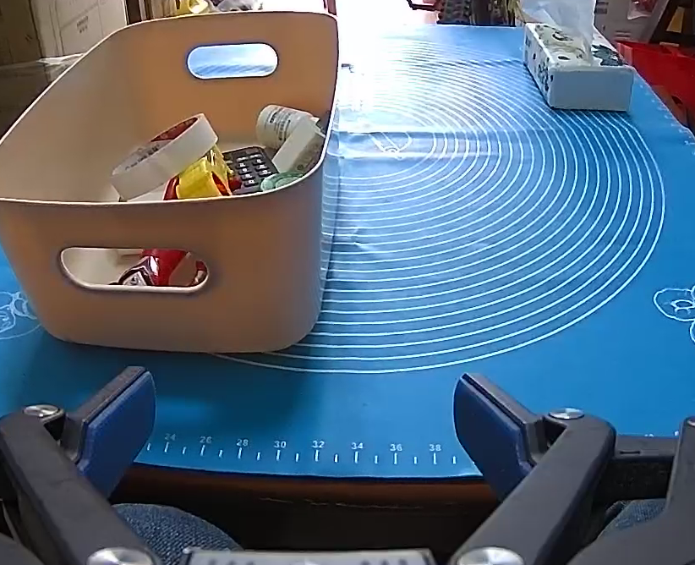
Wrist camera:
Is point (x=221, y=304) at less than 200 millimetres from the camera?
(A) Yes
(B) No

(B) No

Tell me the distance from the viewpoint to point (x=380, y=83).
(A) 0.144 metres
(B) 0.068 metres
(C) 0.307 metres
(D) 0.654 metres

(D) 0.654 metres

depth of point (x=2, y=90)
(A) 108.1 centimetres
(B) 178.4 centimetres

(A) 108.1 centimetres

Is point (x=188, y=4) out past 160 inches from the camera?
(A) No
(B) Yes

(A) No

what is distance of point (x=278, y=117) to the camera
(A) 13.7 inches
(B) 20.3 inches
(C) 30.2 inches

(B) 20.3 inches

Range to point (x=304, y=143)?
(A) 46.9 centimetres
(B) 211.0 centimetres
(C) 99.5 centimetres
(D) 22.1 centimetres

(A) 46.9 centimetres

